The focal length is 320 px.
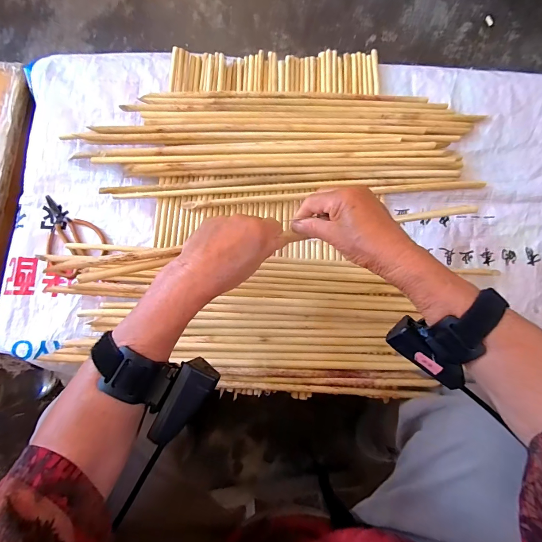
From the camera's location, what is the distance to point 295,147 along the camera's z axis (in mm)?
440

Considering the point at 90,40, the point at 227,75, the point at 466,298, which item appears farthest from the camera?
the point at 90,40

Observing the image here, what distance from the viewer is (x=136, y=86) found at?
0.469 metres

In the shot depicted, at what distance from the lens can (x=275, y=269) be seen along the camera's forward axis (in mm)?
439

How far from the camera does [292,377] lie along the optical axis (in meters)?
0.406

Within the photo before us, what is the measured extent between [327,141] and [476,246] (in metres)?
0.253

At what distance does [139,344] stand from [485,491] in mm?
323

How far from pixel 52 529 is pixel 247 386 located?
218 mm

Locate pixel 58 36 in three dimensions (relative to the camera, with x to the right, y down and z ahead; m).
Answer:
(-0.544, -0.601, 0.765)

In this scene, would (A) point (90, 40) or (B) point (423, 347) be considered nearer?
(B) point (423, 347)

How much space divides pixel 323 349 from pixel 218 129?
324mm

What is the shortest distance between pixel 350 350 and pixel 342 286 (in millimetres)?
80

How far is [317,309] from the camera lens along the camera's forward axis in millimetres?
423

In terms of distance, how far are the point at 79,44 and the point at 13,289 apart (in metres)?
0.709

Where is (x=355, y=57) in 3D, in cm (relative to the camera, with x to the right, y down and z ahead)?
(12.9, -32.7, 47.8)

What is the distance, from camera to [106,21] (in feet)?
2.575

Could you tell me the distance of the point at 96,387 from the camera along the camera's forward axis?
25.2 centimetres

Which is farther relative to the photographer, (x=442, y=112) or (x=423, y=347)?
(x=442, y=112)

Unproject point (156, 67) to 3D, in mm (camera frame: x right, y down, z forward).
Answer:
(-177, -316, 472)

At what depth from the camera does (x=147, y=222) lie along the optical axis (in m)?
0.447

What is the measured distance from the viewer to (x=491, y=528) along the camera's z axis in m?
0.291

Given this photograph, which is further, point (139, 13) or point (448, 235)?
point (139, 13)

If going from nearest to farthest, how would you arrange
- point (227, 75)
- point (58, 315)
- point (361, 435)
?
point (58, 315)
point (227, 75)
point (361, 435)
